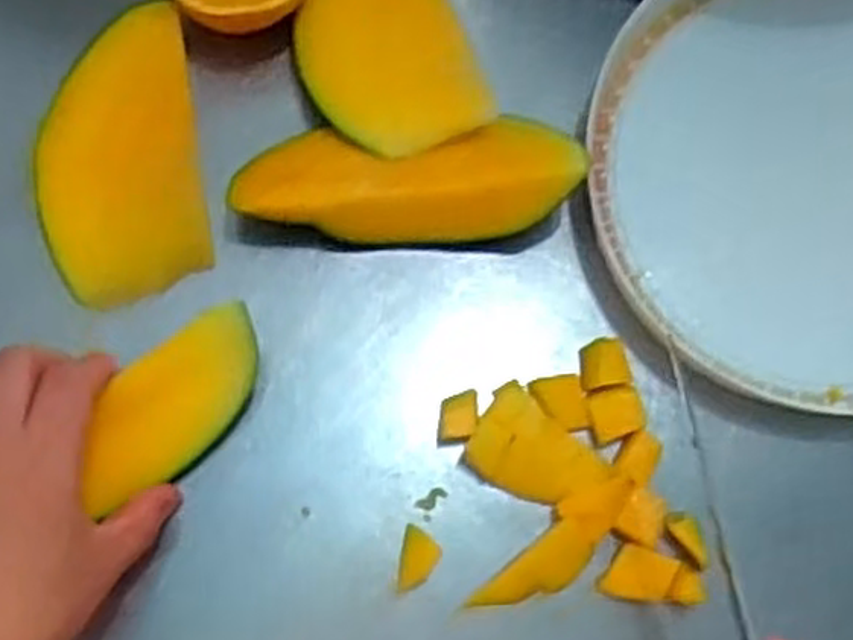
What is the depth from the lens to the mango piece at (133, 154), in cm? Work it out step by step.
Edge pixels: (106, 25), (141, 299)
Real size across the view ≈ 11.7 cm
Size in the image = √((141 - 106)² + (299 - 25)²) = 276 px
Focal length ≈ 1070 px
Distance from the camera = focal length · real size / size in the image = 1070 · 11.7 / 276 = 45.4 cm
